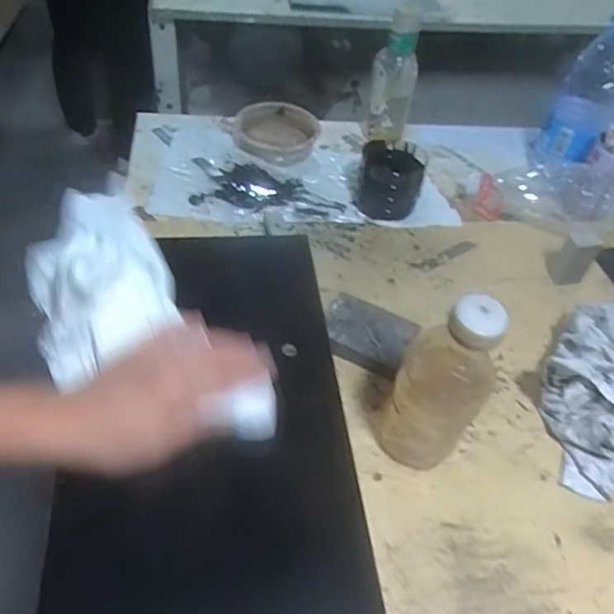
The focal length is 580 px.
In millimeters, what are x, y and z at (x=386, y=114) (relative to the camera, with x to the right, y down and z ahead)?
(124, -300, 901)

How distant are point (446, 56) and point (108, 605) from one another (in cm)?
163.1

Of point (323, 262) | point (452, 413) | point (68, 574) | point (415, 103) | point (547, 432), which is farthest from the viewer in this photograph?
point (415, 103)

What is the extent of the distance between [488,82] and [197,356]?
1655 millimetres

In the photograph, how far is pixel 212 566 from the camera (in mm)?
439

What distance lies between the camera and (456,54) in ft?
5.419

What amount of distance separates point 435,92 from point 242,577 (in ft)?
5.369

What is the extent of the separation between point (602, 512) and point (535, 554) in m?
0.086

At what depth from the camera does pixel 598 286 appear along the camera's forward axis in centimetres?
73.9

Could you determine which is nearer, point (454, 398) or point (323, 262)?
point (454, 398)

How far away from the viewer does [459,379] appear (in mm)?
449

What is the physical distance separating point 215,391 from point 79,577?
0.526 feet

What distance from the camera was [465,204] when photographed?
2.838 feet

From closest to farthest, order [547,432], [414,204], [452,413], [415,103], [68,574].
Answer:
[68,574] → [452,413] → [547,432] → [414,204] → [415,103]

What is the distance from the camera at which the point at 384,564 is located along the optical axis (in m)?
0.490

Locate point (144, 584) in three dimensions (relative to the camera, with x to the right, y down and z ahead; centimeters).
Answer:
(-12.0, 20.5, 42.8)

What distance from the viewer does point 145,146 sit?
0.849 m

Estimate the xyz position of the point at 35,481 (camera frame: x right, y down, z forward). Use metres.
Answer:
(-0.630, 0.404, 1.341)

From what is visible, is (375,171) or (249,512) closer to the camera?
(249,512)

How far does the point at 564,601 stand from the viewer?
1.606 ft

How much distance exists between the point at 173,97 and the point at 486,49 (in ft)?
3.061

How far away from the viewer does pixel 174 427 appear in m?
0.416
